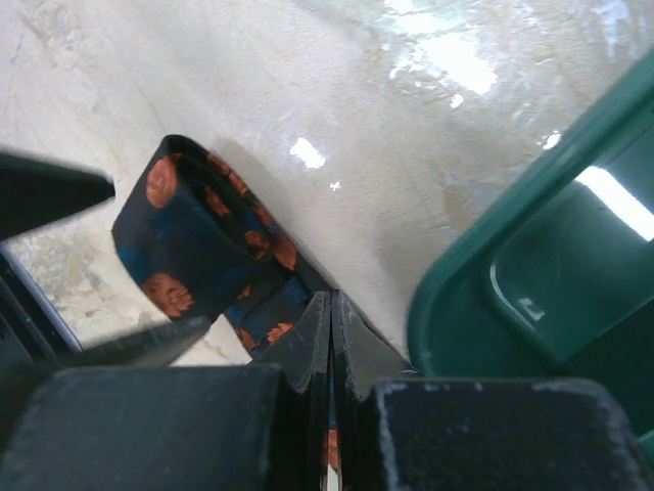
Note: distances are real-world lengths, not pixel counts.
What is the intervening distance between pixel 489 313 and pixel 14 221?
0.18 metres

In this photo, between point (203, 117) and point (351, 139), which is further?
point (203, 117)

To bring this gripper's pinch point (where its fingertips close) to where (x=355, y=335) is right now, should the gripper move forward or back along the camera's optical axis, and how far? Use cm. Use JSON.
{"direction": "back", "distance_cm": 4.8}

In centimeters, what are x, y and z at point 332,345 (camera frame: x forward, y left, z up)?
(9.7, 0.1, -2.2)

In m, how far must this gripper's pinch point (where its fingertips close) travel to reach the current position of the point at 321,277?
0.05

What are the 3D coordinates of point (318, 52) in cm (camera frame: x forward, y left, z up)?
(18.8, 0.8, 9.3)

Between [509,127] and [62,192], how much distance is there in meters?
0.17

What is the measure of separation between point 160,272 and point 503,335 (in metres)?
0.15

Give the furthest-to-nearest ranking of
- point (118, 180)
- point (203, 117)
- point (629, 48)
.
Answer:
point (118, 180), point (203, 117), point (629, 48)

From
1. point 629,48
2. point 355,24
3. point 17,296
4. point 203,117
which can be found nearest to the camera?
point 629,48

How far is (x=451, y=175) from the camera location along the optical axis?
17.1cm

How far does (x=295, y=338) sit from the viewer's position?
99 millimetres

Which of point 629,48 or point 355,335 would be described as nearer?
point 355,335

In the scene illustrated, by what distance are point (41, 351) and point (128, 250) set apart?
0.684 feet

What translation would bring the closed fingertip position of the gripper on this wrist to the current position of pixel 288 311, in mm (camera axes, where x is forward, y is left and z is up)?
(49, 21, -11)

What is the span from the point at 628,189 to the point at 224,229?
167 mm

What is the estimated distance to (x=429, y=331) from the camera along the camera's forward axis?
0.328 feet

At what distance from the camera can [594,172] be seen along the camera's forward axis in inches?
5.85

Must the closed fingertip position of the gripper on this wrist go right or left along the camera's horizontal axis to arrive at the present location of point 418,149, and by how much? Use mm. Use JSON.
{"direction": "right", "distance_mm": 38}

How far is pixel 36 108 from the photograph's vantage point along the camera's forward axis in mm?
281

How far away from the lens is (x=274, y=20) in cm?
19.4

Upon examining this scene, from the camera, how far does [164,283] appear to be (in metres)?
0.18

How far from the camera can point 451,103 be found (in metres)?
0.17

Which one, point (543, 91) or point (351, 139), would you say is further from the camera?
point (351, 139)

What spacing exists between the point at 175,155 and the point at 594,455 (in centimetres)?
19.5

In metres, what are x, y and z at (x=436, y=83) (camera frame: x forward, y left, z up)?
(0.168, -0.043, 0.071)

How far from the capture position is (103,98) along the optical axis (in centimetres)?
25.1
